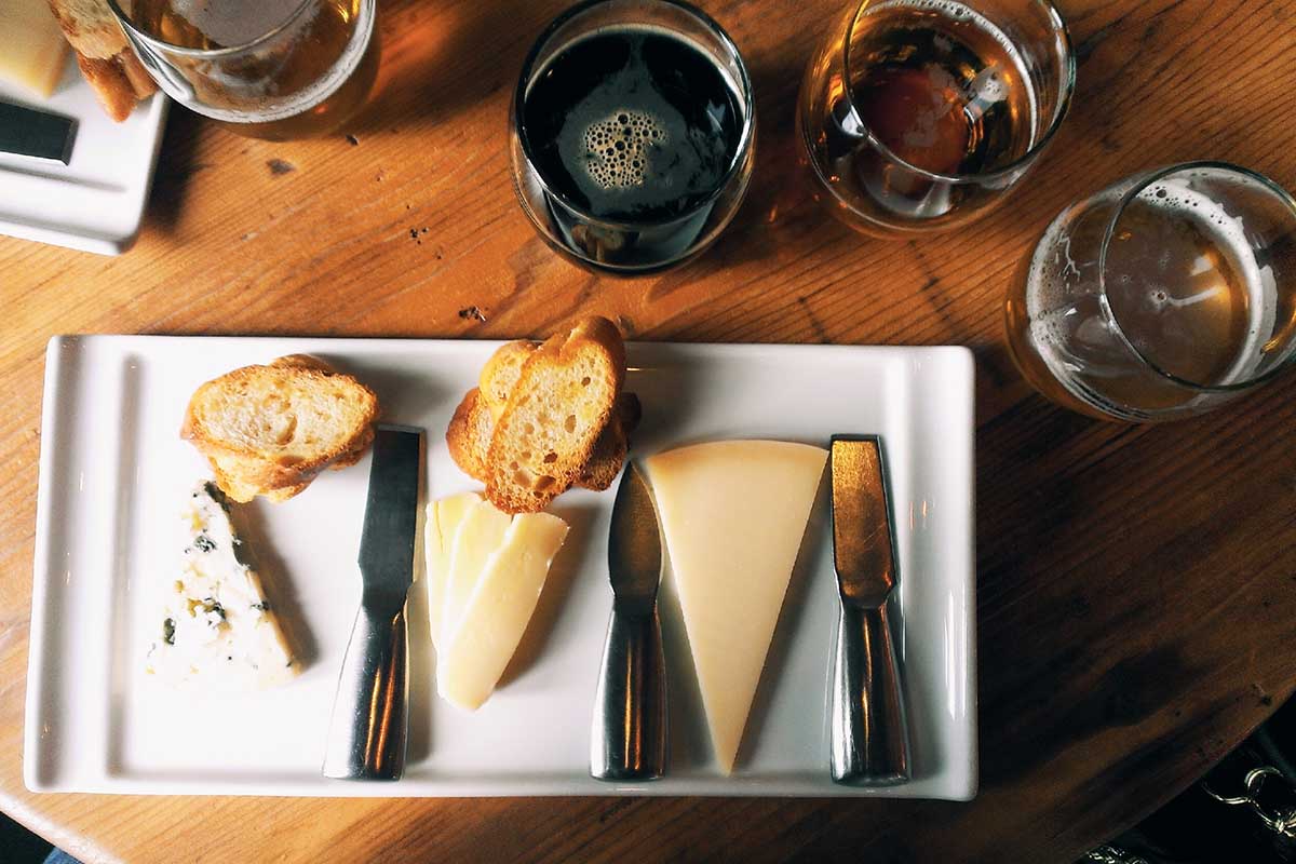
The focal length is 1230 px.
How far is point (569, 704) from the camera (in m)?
0.462
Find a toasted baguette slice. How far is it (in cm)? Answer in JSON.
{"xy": [279, 427], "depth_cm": 44.5}
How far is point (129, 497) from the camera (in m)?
0.466
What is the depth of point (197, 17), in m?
0.429
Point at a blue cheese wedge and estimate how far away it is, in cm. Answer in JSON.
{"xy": [215, 611], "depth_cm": 45.6}
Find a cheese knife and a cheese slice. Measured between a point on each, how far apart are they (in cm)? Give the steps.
Cheese knife: pixel (378, 619), depth ≈ 45.3 cm
Cheese slice: pixel (733, 559), depth ≈ 45.7 cm
Gap in the image plane ≈ 13.3 cm
Depth gap = 45.7 − 45.3 = 0.4 cm
Straight-line distance = √(gap in the image plane² + depth gap²) = √(13.3² + 0.4²) = 13.3 cm
